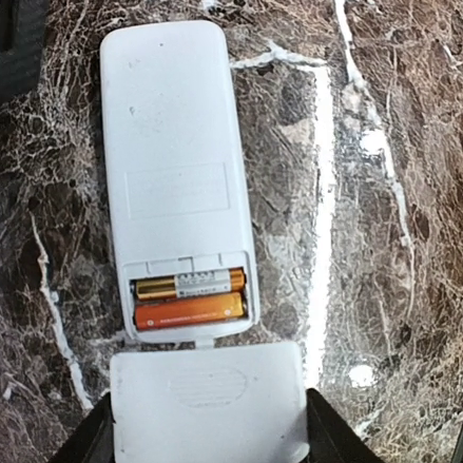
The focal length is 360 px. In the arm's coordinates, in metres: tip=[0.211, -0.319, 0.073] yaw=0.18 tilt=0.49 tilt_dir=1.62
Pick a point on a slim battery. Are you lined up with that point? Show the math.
Slim battery: at (207, 309)
Going straight down, the gripper lands at: (212, 408)
Error right in the image ≈ 0.002 m
Error up in the image ≈ 0.020 m
Image right, in the arm's axes = (cos(yaw), sin(yaw)) = (cos(0.18), sin(0.18)) = (0.984, 0.179)
Image up, in the arm's axes = (-sin(yaw), cos(yaw)) = (-0.179, 0.984)
Move = error right × image right + error up × image up = 0.002 × (0.984, 0.179) + 0.020 × (-0.179, 0.984) = (-0.002, 0.020) m
New position = tip + move = (0.211, -0.319) + (-0.002, 0.020) = (0.209, -0.299) m
Distance to move = √((-0.002)² + 0.020²) = 0.02010 m
Lined up (within 0.02 m)? 0.02010 ≥ 0.02, so no
